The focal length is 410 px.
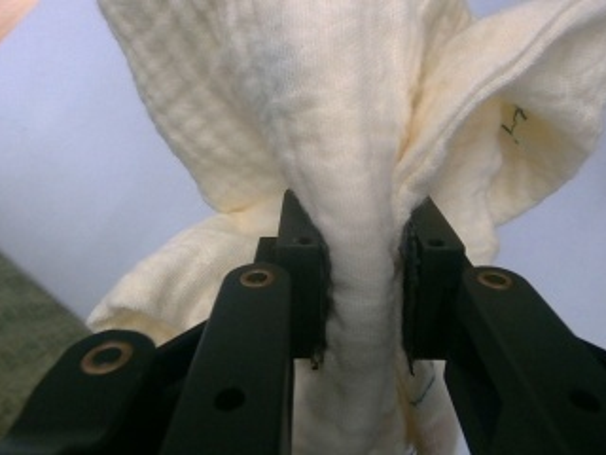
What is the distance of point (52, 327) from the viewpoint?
235 millimetres

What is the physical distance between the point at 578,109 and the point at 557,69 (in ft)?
0.040

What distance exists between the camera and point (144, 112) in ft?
0.912

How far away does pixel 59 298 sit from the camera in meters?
0.267

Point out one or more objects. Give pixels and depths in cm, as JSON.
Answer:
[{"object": "cloth", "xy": [370, 143], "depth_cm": 8.5}]

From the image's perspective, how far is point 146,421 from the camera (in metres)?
0.058

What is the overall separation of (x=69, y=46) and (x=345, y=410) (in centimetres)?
30.2

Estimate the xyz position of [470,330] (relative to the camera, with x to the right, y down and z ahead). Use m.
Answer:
(0.029, 0.018, 0.069)

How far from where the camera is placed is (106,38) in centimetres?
28.5

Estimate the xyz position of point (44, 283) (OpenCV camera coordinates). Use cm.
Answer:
(-16.3, 3.5, 26.8)

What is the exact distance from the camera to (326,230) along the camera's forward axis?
0.088m

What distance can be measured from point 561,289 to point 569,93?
198mm

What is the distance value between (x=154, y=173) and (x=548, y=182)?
0.229 m

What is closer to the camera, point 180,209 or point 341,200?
point 341,200

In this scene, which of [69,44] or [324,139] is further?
[69,44]

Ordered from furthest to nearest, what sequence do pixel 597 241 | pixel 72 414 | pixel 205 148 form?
pixel 597 241 → pixel 205 148 → pixel 72 414

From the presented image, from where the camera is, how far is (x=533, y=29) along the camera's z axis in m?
0.089

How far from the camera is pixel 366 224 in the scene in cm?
8.6
